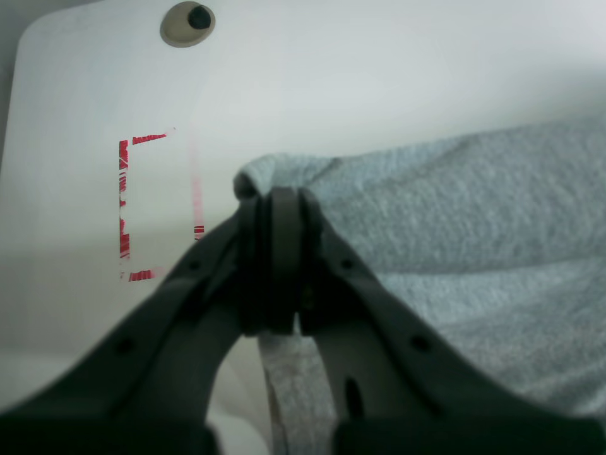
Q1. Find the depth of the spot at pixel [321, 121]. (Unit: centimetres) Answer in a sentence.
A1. The distance between the lens and the spot at pixel [321, 121] is 34.6 cm.

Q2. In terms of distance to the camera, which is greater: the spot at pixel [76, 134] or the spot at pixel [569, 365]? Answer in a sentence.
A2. Seen from the camera, of the spot at pixel [76, 134] and the spot at pixel [569, 365] the further one is the spot at pixel [76, 134].

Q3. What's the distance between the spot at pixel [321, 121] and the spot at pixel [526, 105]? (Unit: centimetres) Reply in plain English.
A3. Straight-line distance, the spot at pixel [321, 121] to the spot at pixel [526, 105]: 18.4 cm.

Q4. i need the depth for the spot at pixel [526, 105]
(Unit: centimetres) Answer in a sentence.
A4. The scene depth at the spot at pixel [526, 105] is 32.5 cm.

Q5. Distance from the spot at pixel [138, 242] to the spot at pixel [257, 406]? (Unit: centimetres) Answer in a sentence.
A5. Between the spot at pixel [257, 406] and the spot at pixel [138, 242], the distance is 18.6 cm.

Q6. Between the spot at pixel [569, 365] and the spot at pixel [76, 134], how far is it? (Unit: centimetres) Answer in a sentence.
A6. Measured point to point, the spot at pixel [76, 134] and the spot at pixel [569, 365] are 50.0 cm apart.

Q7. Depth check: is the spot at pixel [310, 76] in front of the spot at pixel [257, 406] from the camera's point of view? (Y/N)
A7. N

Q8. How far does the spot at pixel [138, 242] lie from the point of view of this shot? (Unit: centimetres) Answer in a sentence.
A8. From where the picture was taken, the spot at pixel [138, 242] is about 32.1 cm away.

